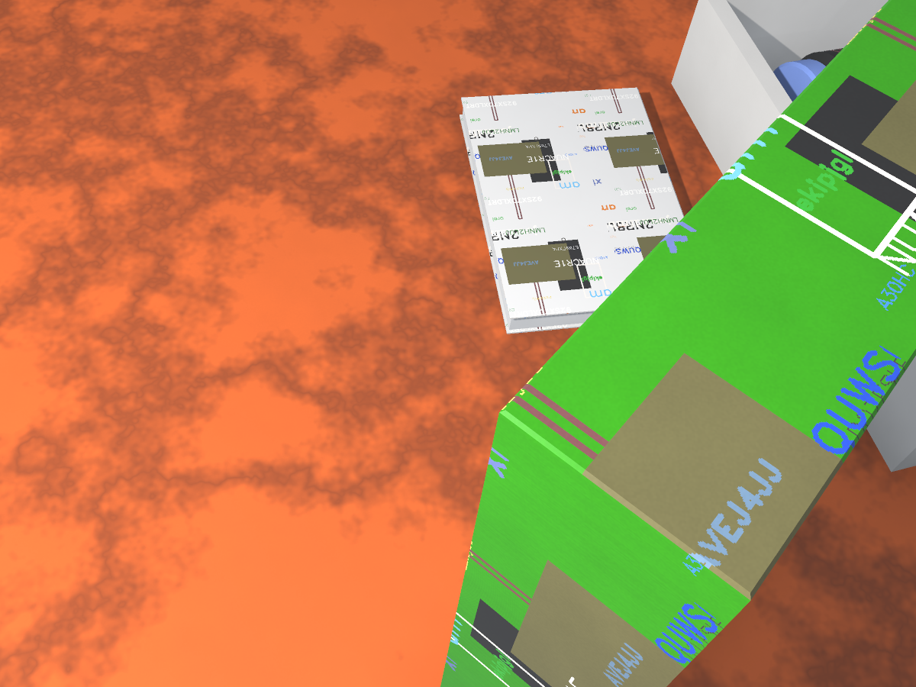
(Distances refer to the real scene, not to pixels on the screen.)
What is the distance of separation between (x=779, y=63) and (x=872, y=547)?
1.115 ft

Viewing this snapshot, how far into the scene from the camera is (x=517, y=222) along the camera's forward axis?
0.570 m

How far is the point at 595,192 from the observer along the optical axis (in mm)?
587

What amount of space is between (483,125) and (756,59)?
0.545ft

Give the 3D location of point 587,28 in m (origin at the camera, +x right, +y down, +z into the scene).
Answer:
(0.091, -0.223, 0.692)

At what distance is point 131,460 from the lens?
0.488 metres

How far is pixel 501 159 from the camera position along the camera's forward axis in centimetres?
59.6

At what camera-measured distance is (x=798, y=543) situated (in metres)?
0.488

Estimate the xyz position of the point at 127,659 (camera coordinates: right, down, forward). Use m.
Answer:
(-0.147, 0.140, 0.436)

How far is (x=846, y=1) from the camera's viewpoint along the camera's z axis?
632 millimetres

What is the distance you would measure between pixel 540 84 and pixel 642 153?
95 mm

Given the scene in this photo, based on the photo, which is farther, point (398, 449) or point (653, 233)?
point (653, 233)

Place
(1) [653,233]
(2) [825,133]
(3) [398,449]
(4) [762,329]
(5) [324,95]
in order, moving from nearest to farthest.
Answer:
(4) [762,329] → (2) [825,133] → (3) [398,449] → (1) [653,233] → (5) [324,95]

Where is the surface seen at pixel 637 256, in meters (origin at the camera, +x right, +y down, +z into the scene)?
(0.103, -0.050, 0.562)

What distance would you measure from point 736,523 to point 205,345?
15.66 inches

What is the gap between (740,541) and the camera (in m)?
0.176

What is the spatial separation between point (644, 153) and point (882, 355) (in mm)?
425

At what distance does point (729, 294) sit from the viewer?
0.678 ft

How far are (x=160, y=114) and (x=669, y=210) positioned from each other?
32.3cm

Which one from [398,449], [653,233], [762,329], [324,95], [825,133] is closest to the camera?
[762,329]

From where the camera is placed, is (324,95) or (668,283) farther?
(324,95)

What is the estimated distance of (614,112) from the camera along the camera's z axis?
0.625 metres
